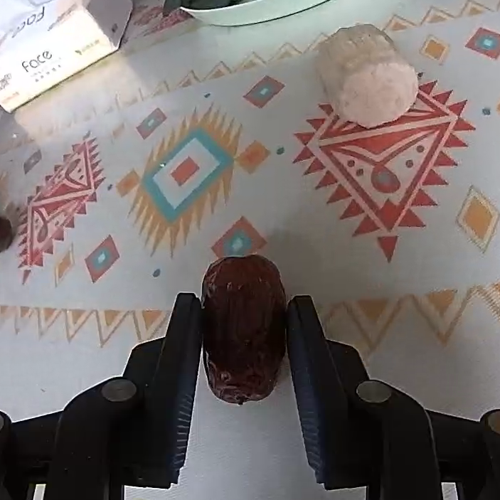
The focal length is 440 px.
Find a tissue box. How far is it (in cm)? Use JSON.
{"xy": [77, 28], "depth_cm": 32.5}
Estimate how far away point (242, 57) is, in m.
0.25
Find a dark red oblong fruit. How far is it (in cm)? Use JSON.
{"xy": [243, 294], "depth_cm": 11.6}
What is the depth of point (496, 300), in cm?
10.9
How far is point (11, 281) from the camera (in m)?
0.22
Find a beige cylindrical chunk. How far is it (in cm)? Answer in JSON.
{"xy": [370, 82], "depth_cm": 15.1}
